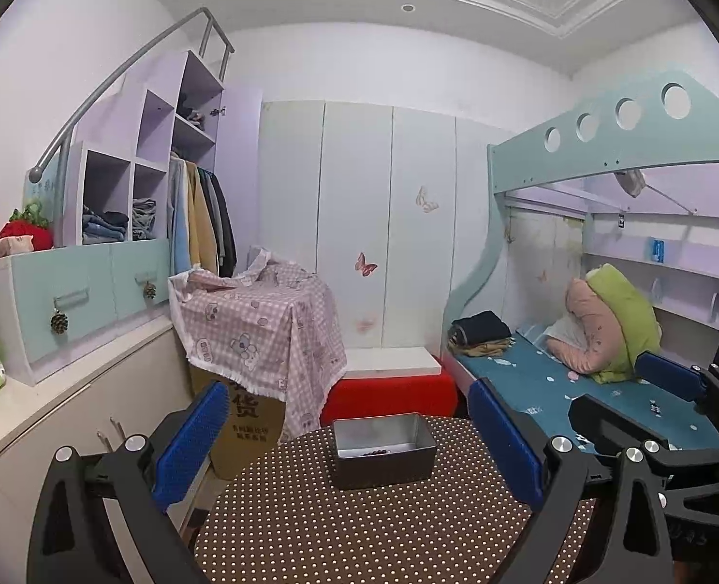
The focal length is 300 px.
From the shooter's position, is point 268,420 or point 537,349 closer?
point 268,420

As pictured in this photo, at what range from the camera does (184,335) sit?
0.91 m

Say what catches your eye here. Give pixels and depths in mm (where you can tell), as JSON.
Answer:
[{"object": "brown cardboard box", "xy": [246, 421], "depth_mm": 1030}, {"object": "teal patterned mattress", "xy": [567, 389], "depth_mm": 1106}, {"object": "pink checked cloth", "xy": [258, 324], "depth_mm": 925}, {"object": "small rectangular grey metal tin", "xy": [382, 449]}]

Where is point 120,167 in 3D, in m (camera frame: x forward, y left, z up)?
(0.708, 0.808, 0.429)

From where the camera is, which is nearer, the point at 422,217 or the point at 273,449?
the point at 273,449

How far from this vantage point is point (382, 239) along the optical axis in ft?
5.58

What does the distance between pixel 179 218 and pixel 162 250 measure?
0.496 ft

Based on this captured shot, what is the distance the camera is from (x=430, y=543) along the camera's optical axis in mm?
262

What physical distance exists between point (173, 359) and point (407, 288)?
1.31 meters

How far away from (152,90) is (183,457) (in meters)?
1.25

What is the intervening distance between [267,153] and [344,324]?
43.58 inches

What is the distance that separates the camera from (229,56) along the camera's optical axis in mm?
1373

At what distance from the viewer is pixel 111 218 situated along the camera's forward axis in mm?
690

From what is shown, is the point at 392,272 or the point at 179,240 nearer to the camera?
the point at 179,240

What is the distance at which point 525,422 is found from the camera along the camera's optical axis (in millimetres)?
79

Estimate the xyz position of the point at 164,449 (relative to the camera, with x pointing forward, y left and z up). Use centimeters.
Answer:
(6.6, 5.8, -4.7)

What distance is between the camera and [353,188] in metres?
1.63

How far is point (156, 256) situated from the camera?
36.58 inches
